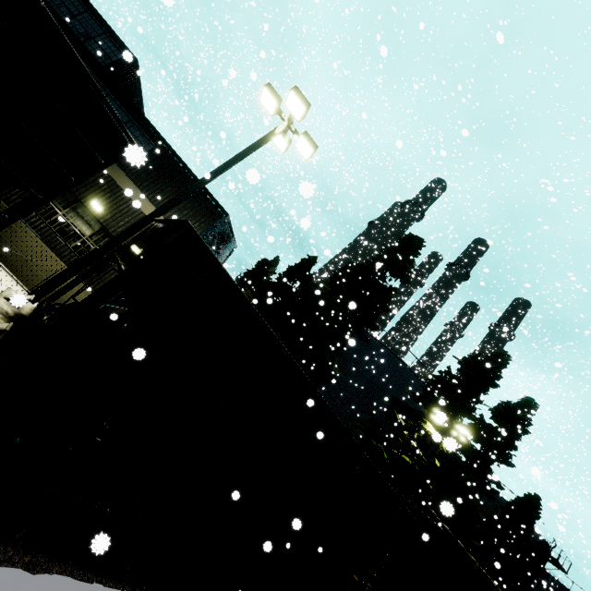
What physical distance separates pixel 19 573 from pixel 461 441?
18.7 m

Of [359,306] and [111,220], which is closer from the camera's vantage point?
[111,220]

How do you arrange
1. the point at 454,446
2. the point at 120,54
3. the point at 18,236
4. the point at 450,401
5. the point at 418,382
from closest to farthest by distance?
the point at 454,446 → the point at 18,236 → the point at 120,54 → the point at 450,401 → the point at 418,382

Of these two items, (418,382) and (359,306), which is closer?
(359,306)

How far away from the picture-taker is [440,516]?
18422mm

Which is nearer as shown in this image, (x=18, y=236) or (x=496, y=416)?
(x=18, y=236)

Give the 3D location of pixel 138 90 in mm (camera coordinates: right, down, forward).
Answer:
(-9112, -11962, 17203)

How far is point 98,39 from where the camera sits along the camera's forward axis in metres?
15.1

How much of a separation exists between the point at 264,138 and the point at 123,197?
22.1 feet

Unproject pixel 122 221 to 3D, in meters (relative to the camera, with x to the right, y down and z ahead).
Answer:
(-6.99, -3.00, 11.93)

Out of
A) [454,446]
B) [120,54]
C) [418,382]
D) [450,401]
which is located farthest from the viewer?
[418,382]

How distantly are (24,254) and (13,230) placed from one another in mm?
942

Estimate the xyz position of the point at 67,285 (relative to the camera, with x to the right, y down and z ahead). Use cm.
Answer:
(-462, -20, 600)

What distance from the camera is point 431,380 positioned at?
19.0 meters

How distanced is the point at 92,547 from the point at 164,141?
13645 millimetres

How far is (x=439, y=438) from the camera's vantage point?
5.47 metres

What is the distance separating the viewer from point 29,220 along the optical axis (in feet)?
35.9

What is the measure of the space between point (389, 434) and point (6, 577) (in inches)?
696

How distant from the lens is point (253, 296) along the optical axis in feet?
50.4

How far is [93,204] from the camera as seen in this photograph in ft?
37.7

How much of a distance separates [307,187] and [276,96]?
805cm

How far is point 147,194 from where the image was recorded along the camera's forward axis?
1230 centimetres

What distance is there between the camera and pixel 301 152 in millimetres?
9938
